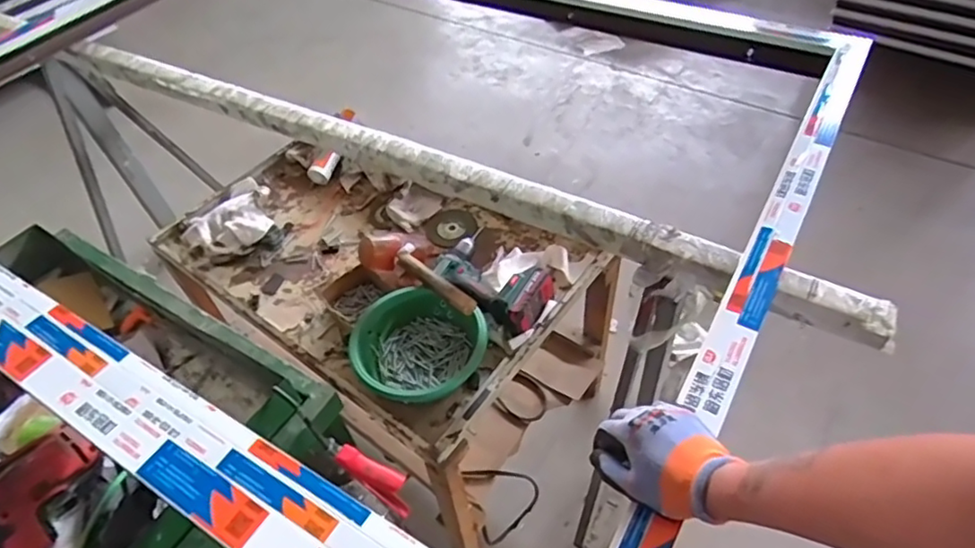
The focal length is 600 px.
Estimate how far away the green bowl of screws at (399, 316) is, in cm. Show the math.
Edges: (348, 345), (487, 345)
True size ≈ 23.5 cm
Size in the image = 487 - 348 = 139 px
Distance from the camera = focal length × true size / size in the image = 600 × 23.5 / 139 = 101.4 cm
